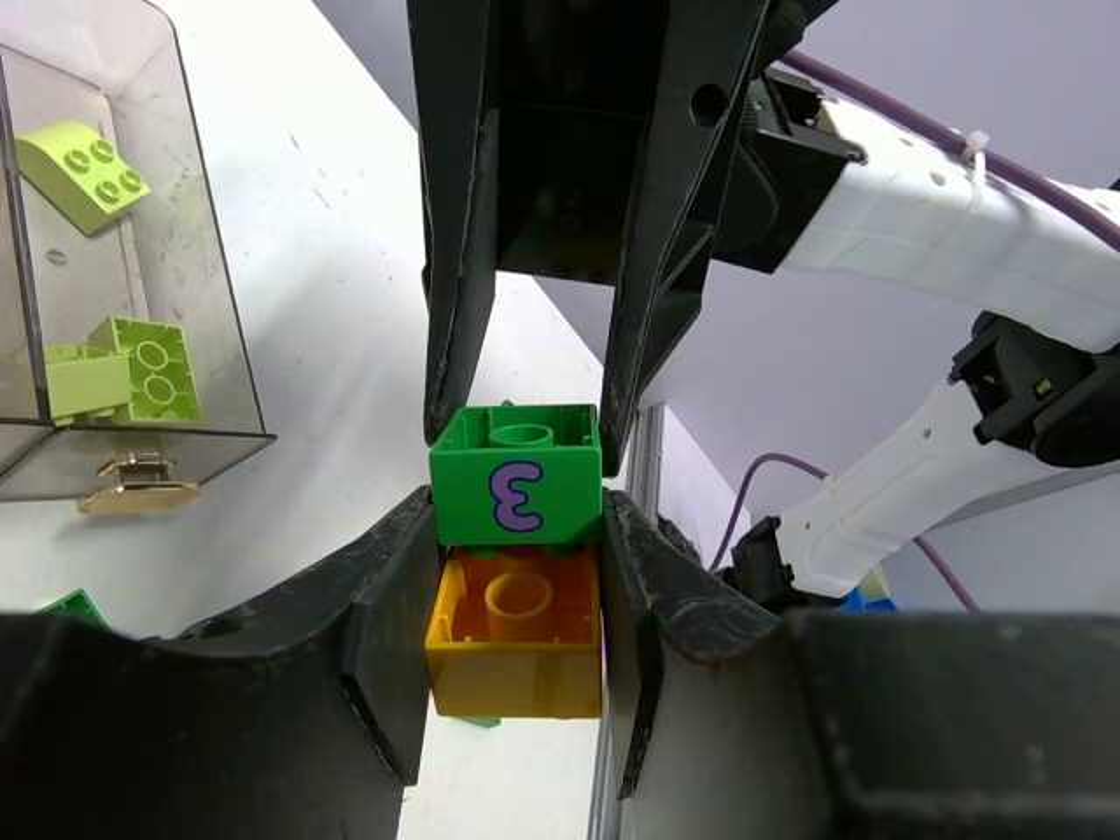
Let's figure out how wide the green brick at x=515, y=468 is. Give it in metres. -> roughly 0.031 m
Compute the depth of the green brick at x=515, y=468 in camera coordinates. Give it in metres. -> Approximately 0.126 m.
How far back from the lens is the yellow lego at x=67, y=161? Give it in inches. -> Looks like 11.6 in.
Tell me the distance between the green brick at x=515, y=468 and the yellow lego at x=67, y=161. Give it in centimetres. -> My estimate is 29.1 cm.
